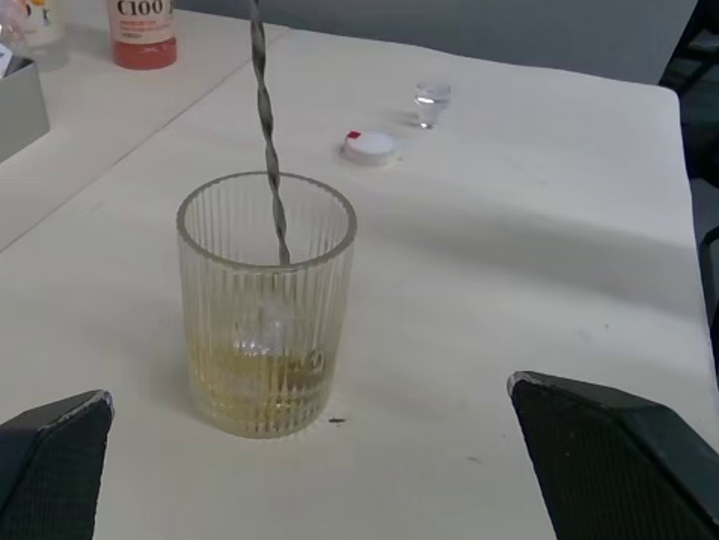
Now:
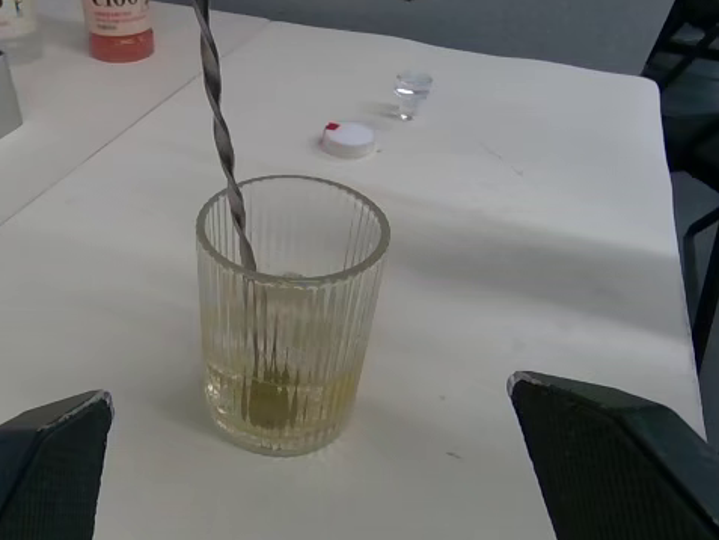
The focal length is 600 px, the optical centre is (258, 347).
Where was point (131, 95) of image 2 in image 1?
[156, 103]
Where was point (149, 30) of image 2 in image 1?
[173, 39]
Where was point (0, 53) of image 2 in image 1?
[30, 61]
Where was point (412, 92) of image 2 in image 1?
[432, 101]
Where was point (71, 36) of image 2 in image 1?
[96, 44]
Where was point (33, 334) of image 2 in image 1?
[65, 335]
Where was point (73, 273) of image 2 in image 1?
[102, 277]
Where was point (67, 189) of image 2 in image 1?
[94, 194]
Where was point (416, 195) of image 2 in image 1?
[437, 203]
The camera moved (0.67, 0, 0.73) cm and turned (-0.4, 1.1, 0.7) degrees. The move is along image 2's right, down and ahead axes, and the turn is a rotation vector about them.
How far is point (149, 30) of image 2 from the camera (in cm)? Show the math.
Match in image 1: (173, 39)
Lens distortion: small
Corrected for the turn = (173, 39) rotated by (0.4, -1.1, -0.7) degrees = (157, 34)
Parallax in x = 157 - 149 = 8 px, too small to triangulate
Depth: about 58.2 cm
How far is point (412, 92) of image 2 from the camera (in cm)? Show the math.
Match in image 1: (432, 101)
Lens distortion: small
Corrected for the turn = (432, 101) rotated by (0.4, -1.1, -0.7) degrees = (417, 95)
Parallax in x = 417 - 412 = 5 px, too small to triangulate
Depth: about 49.8 cm
